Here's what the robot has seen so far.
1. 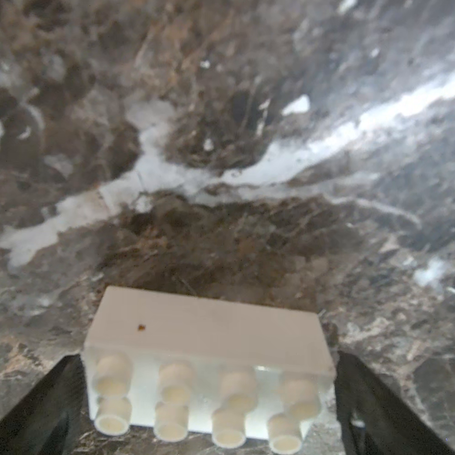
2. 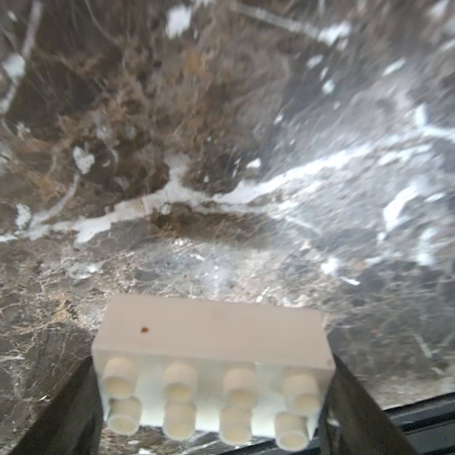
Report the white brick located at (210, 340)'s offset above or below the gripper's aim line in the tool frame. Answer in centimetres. up by 1.8
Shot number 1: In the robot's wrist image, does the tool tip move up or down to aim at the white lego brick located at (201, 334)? up
